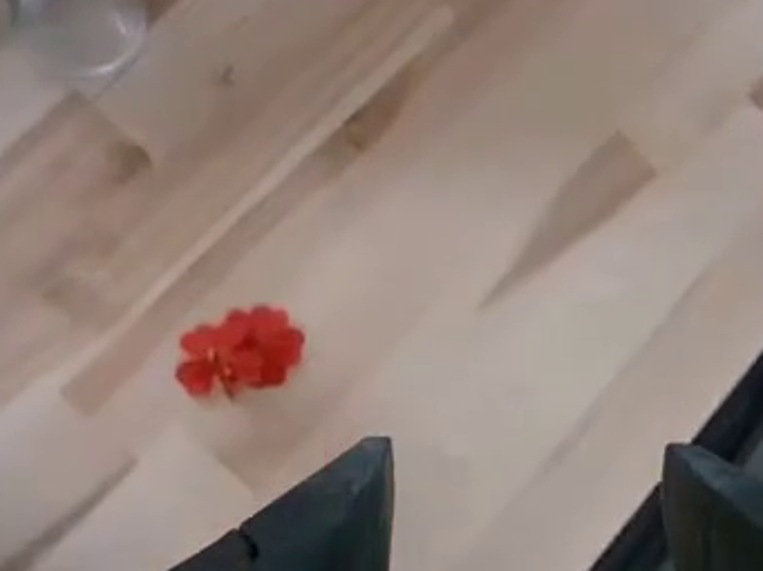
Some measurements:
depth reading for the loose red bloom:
308 mm
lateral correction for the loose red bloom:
Left
